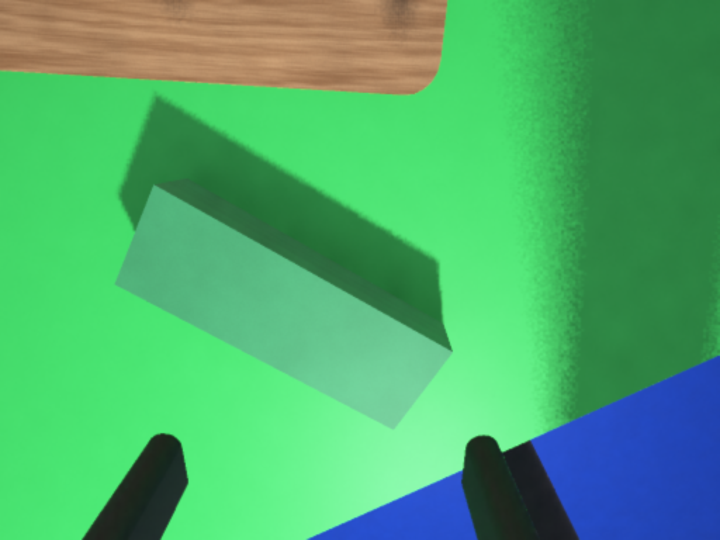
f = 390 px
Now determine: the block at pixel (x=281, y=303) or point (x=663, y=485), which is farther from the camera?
point (x=663, y=485)

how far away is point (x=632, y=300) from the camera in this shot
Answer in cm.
about 21 centimetres

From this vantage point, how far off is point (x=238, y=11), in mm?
about 180 millimetres

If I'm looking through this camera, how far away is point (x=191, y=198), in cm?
about 19 centimetres

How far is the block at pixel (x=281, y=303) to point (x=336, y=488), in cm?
about 15 centimetres

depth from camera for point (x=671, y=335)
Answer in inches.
about 9 inches

